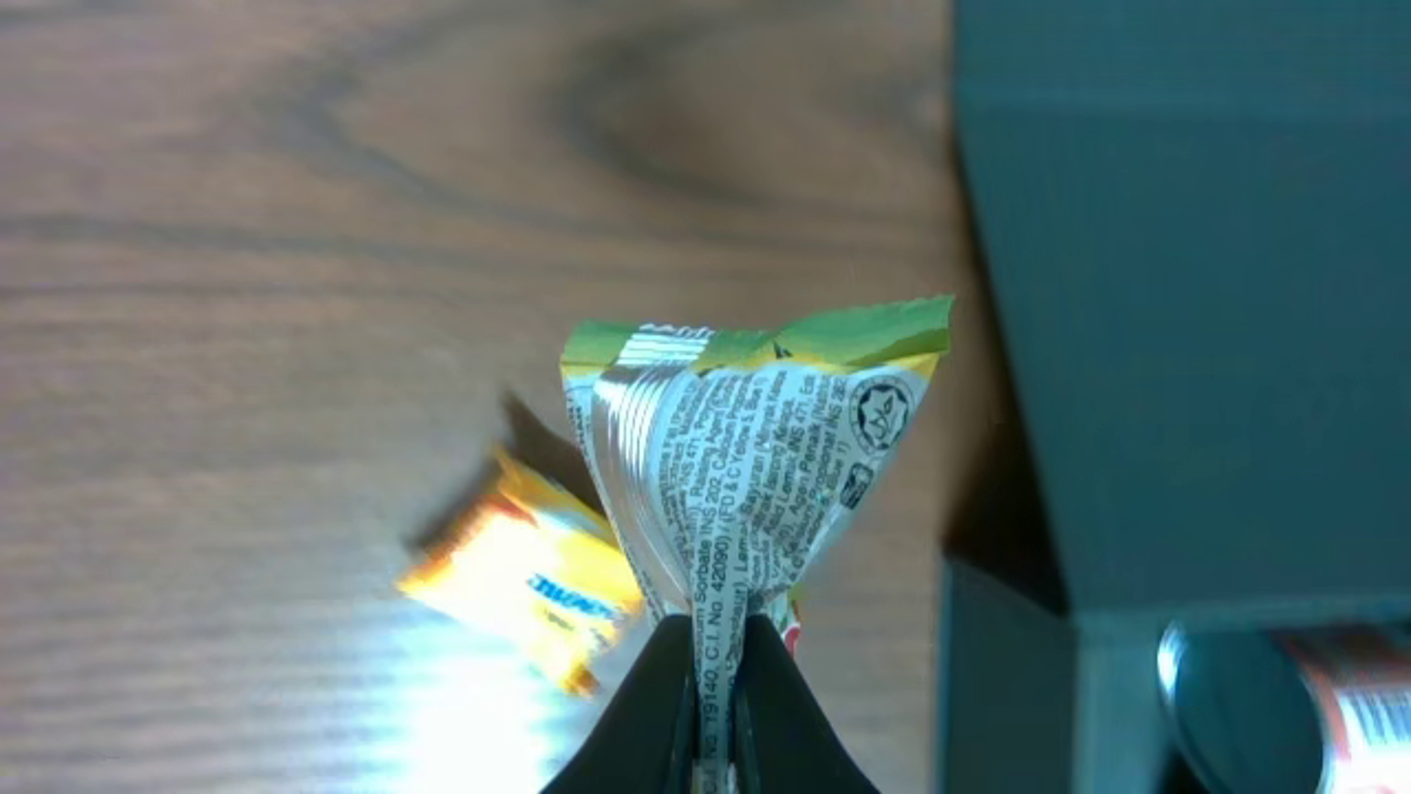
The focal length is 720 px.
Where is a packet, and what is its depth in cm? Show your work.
Pixel: (525, 574)
Opposite edges: (454, 523), (620, 627)
Span in pixels = √((620 − 454)² + (627 − 523)²) = 196 px
Physical span ≈ 6.2 cm
Depth = focal length × physical span / span in pixels = 720 × 6.2 / 196 = 22.8 cm
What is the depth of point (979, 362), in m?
0.267
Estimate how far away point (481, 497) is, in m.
0.246
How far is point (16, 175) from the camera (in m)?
0.220
